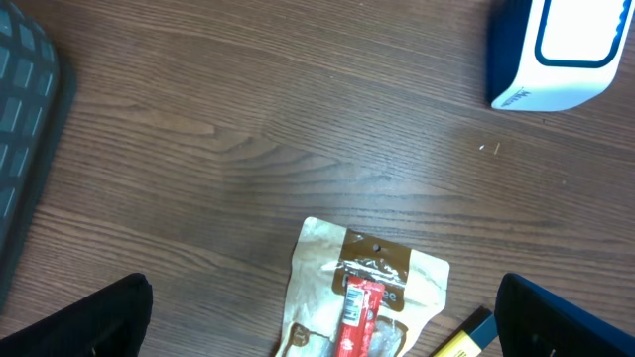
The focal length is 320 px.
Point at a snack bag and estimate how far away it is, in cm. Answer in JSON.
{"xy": [338, 253], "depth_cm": 31.5}
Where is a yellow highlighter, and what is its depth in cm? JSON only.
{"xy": [472, 338], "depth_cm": 31.2}
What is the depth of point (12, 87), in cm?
24.6
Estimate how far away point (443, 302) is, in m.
0.32
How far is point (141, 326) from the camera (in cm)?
8.9
